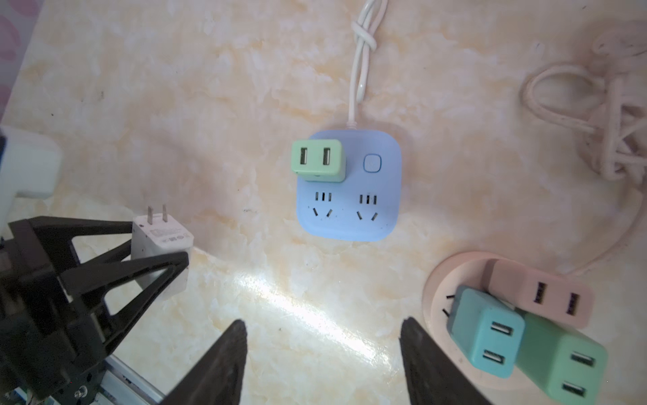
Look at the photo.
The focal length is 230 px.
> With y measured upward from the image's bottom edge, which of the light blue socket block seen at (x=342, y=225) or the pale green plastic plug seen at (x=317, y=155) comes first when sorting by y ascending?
The light blue socket block
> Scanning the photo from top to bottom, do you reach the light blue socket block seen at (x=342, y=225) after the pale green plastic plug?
Yes
